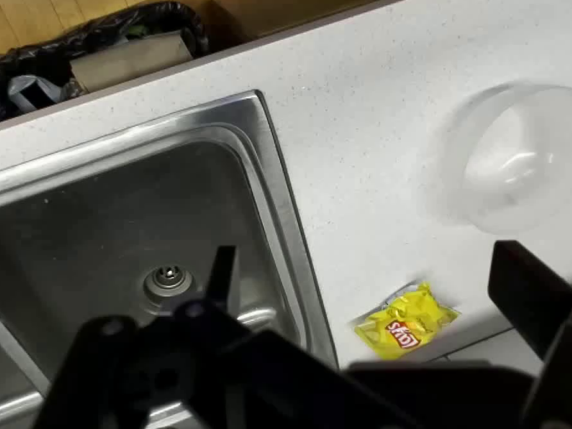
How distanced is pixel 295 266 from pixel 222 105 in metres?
0.260

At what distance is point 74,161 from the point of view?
517mm

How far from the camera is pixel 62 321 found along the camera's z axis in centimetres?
73.0

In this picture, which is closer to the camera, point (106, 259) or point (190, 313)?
point (190, 313)

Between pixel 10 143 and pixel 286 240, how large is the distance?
13.81 inches

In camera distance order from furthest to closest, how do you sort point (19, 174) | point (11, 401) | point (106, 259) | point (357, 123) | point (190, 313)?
1. point (11, 401)
2. point (106, 259)
3. point (357, 123)
4. point (19, 174)
5. point (190, 313)

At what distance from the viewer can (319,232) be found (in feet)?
2.160

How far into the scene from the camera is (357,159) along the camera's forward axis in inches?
24.28

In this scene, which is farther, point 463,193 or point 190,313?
point 463,193

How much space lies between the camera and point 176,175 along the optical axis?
25.60 inches

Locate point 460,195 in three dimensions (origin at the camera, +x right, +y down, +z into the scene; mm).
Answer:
(251, -28, 678)

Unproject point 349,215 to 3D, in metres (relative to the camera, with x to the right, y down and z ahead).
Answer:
(0.088, 0.001, 0.658)

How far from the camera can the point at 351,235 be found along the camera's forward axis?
67.6 cm

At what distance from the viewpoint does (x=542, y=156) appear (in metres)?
0.682

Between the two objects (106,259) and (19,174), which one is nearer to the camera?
(19,174)

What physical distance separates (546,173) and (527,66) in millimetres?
160

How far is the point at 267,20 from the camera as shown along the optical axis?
954mm

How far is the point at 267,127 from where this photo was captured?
55.6 centimetres

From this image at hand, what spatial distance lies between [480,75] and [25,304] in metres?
0.690

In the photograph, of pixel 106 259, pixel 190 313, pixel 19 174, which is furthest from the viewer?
pixel 106 259

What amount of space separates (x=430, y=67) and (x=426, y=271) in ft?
1.073

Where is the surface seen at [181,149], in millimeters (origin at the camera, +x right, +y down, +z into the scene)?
(-135, -83, 598)

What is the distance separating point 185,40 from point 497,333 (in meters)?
0.801
